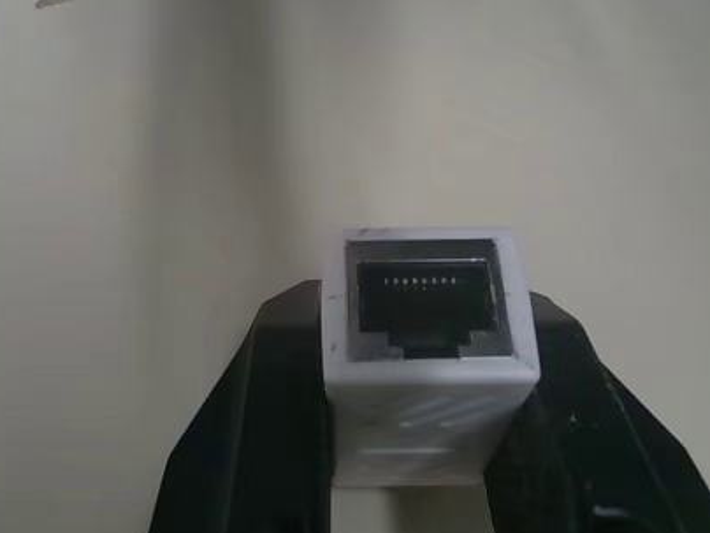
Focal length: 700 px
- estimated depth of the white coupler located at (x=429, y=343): 6.9 centimetres.
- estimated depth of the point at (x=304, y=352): 7.4 centimetres.
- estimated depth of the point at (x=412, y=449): 8.0 centimetres.
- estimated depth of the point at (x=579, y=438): 6.5 centimetres.
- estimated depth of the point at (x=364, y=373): 6.8 centimetres.
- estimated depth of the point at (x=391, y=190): 11.7 centimetres.
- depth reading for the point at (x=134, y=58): 12.4 centimetres.
